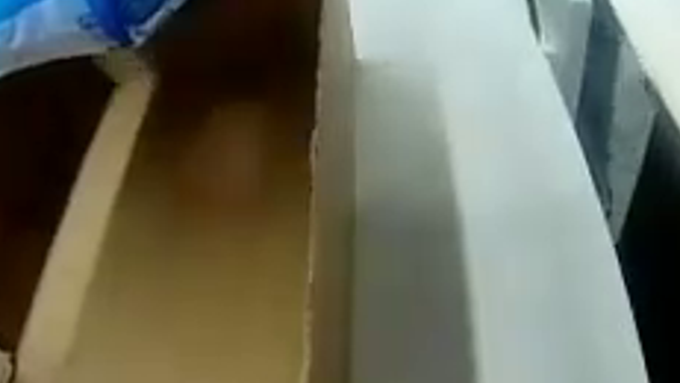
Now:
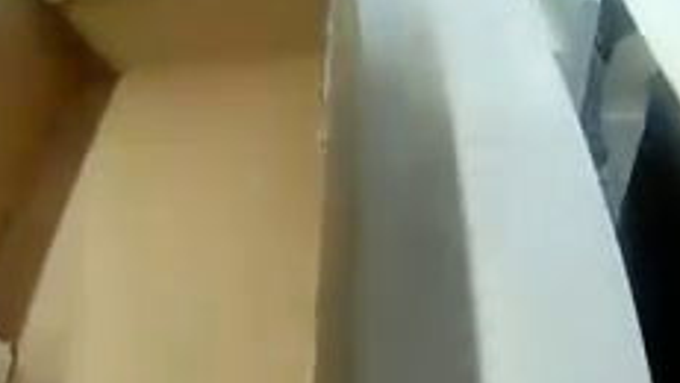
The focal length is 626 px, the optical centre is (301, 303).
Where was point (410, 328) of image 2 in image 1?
[406, 331]
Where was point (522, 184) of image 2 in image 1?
[516, 185]
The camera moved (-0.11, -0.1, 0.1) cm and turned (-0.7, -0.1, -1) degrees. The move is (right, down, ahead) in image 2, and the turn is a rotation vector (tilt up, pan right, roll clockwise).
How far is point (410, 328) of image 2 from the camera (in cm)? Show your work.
Match in image 1: (406, 331)
Lens distortion: small
With the camera's turn undone = (406, 331) rotated by (0.7, 0.1, 1) degrees = (407, 325)
Disparity in x = 407 - 410 = -3 px, too small to triangulate
Estimated depth ~ 19.9 cm
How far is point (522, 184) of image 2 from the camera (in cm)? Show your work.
Match in image 1: (516, 185)
Lens distortion: too large to triangulate
Estimated depth ~ 22.5 cm
